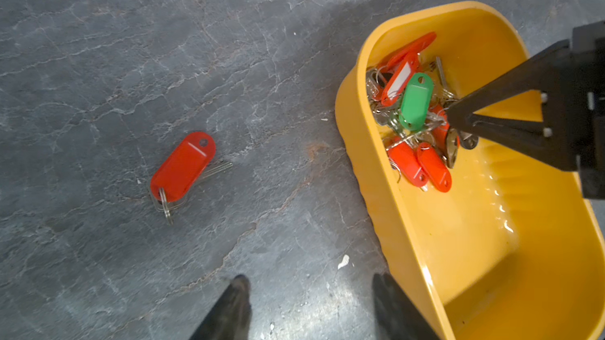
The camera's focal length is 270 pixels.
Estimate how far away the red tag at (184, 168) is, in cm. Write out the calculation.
Actual size ≈ 2.2 cm
Edge pixels: (170, 156), (197, 178)
Size in pixels = sqrt((197 - 170)^2 + (178 - 156)^2) = 35 px
Distance from the camera = focal length * actual size / size in pixels = 270 * 2.2 / 35 = 17.0 cm
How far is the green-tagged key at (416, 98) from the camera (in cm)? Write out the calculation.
Actual size ≈ 4.9 cm
Edge pixels: (408, 129), (423, 73)
Size in pixels = sqrt((423 - 408)^2 + (129 - 73)^2) = 58 px
Distance from the camera = focal length * actual size / size in pixels = 270 * 4.9 / 58 = 22.8 cm
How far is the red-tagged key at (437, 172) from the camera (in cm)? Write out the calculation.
Actual size ≈ 4.9 cm
Edge pixels: (420, 143), (448, 190)
Size in pixels = sqrt((448 - 420)^2 + (190 - 143)^2) = 55 px
Distance from the camera = focal length * actual size / size in pixels = 270 * 4.9 / 55 = 24.1 cm
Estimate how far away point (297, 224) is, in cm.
20.2
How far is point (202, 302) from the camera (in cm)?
17.4
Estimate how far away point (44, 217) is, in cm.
15.6
